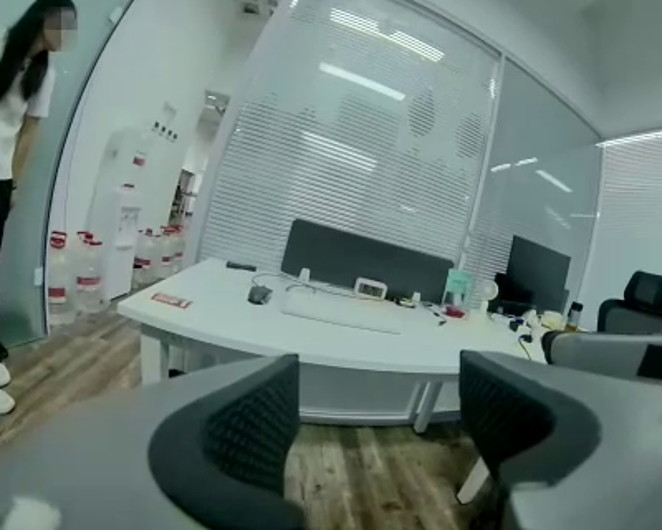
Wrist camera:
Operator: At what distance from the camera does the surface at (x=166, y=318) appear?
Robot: 0.499 meters.
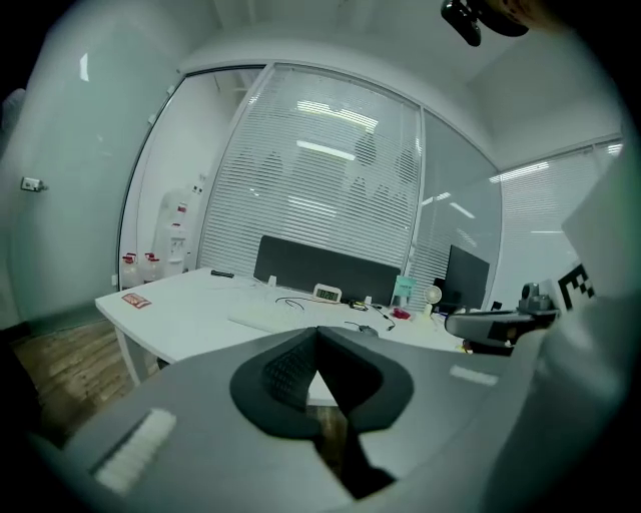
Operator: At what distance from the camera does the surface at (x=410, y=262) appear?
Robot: 0.860 meters.
